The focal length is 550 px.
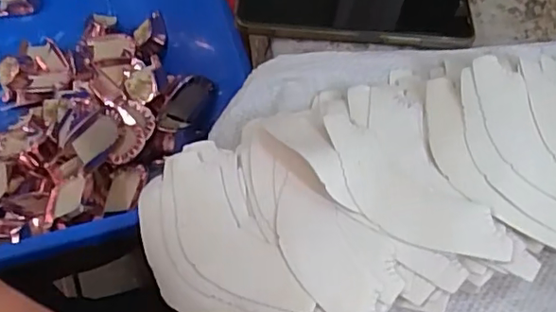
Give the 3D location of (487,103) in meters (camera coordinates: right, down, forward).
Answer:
(0.118, -0.030, 0.303)

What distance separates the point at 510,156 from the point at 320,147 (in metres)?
0.102

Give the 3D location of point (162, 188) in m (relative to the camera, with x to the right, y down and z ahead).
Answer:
(-0.065, 0.019, 0.322)

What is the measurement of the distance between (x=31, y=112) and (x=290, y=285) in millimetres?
438

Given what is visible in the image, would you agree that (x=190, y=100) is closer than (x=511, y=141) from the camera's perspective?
No

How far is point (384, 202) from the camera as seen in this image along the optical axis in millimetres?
282

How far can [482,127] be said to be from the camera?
297mm

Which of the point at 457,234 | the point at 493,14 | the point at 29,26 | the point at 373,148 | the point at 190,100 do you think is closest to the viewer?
the point at 457,234

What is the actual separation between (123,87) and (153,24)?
0.162 metres

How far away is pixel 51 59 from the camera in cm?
64.6

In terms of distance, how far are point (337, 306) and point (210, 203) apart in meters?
0.091

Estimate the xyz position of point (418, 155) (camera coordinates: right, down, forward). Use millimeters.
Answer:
(77, 0, 297)

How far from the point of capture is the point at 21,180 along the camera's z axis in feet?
1.715

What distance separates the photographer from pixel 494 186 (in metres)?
0.284

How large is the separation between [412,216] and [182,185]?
0.130m

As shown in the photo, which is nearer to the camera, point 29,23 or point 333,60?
point 333,60

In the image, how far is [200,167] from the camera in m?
0.321

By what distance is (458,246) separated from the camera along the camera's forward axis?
0.268m

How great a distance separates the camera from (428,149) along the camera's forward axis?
302mm

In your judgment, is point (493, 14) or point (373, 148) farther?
point (493, 14)

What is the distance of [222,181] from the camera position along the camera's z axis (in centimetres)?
31.5

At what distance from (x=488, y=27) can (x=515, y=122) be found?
12.3cm

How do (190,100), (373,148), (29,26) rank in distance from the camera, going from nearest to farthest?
(373,148)
(190,100)
(29,26)
